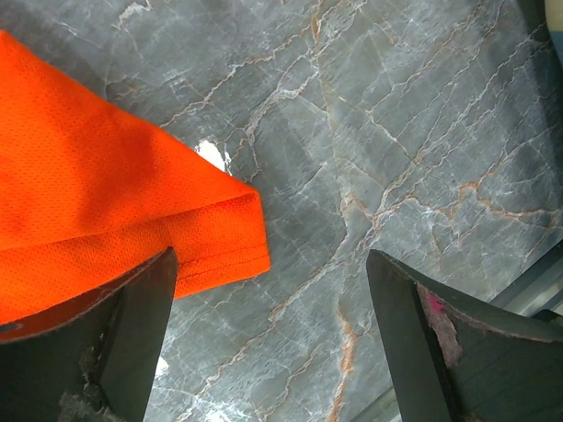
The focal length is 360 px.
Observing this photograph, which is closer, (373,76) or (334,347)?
(373,76)

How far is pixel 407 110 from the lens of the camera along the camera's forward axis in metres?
0.18

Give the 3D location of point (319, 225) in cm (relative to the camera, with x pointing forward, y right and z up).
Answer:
(17.5, 1.8, -0.7)

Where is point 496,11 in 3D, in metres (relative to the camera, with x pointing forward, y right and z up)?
(0.184, 0.110, 0.103)

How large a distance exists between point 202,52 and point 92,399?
0.410 ft

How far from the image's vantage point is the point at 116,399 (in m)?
0.09

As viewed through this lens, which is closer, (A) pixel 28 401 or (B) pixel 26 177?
(A) pixel 28 401

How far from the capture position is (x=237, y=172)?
0.16m

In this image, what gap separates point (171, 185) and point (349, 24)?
10.6 cm

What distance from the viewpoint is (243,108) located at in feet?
0.50

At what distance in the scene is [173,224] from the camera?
5.77 inches

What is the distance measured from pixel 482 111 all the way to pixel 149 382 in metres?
0.20

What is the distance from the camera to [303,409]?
19.2 centimetres

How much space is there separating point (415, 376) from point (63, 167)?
12.7cm

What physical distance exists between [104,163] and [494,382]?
0.416ft

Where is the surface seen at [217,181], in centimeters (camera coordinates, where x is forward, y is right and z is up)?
(14.6, -2.6, 1.2)

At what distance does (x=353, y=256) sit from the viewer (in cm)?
18.4

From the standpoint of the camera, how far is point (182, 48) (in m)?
0.14

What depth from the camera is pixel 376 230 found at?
0.609 feet

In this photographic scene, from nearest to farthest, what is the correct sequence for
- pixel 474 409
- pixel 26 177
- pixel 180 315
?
pixel 474 409, pixel 26 177, pixel 180 315

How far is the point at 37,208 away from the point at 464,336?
132 mm

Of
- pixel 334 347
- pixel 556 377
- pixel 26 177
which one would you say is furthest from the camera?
pixel 334 347
